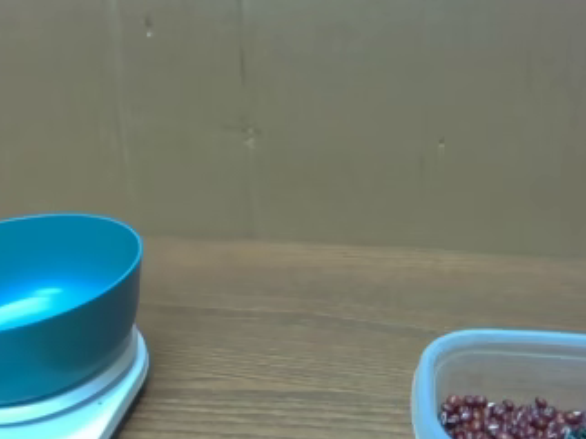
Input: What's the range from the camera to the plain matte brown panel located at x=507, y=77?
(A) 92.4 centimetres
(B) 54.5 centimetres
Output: B
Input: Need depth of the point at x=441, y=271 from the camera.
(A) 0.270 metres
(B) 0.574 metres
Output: B
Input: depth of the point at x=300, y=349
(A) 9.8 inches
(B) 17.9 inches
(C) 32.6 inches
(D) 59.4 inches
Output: B
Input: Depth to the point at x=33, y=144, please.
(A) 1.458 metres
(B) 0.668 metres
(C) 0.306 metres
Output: B
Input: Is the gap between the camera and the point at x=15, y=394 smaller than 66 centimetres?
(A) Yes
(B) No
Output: A
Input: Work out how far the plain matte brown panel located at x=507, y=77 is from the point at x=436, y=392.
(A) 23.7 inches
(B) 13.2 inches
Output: B
